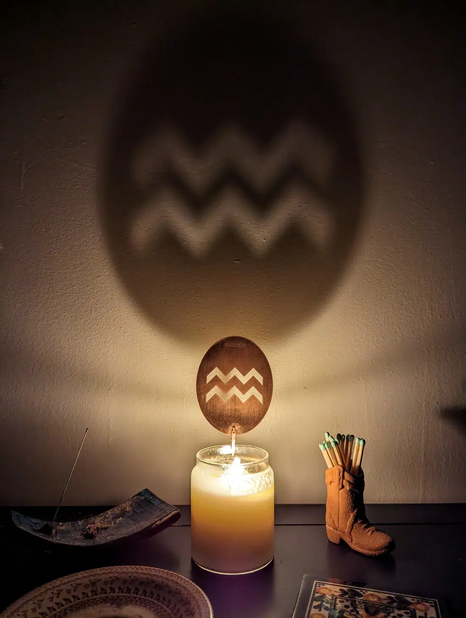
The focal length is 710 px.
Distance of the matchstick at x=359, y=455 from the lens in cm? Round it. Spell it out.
seventy centimetres
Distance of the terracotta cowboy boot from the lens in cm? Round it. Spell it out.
sixty-nine centimetres
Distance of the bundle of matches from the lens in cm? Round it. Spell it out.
seventy-one centimetres
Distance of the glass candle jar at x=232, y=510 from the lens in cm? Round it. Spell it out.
sixty-five centimetres
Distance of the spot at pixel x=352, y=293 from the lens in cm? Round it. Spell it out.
eighty centimetres
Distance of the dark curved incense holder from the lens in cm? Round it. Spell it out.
seventy-two centimetres
